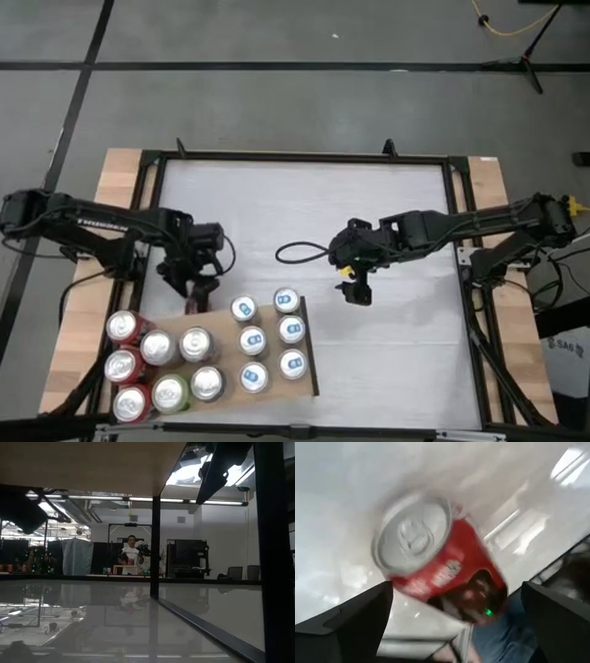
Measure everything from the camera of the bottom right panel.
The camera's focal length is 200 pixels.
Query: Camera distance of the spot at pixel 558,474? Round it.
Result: Approximately 21 centimeters.
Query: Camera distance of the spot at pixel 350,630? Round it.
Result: Approximately 7 centimeters.
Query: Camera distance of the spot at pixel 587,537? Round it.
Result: Approximately 36 centimeters.
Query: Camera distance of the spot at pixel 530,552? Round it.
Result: Approximately 29 centimeters.
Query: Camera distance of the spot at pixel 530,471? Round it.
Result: Approximately 18 centimeters.
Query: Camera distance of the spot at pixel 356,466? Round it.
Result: Approximately 11 centimeters.
